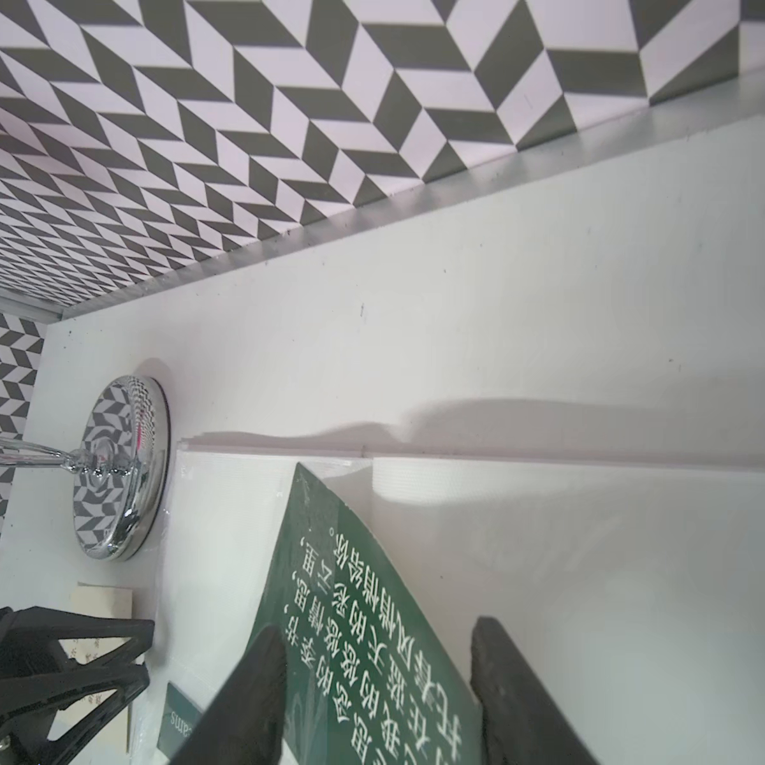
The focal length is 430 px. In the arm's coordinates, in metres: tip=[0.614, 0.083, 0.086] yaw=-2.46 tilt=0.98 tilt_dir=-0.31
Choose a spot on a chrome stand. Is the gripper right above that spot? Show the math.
Chrome stand: pixel (117, 463)
Spot straight below the gripper: (479, 605)
Gap right in the picture ≈ -0.290 m
Gap up in the picture ≈ 0.072 m
Picture right, in the arm's axes = (cos(yaw), sin(yaw)) = (cos(-2.46), sin(-2.46)) = (-0.777, -0.630)
Picture up, in the arm's axes = (-sin(yaw), cos(yaw)) = (0.630, -0.777)
Move = gap right * picture right + gap up * picture up = -0.290 * (-0.777, -0.630) + 0.072 * (0.630, -0.777) = (0.271, 0.127) m
Goal = tip + move = (0.614, 0.083) + (0.271, 0.127) = (0.885, 0.210) m
Length of the move = sqrt(0.271^2 + 0.127^2) = 0.299 m
Lined up (within 0.02 m)? 0.299 >= 0.02, so no
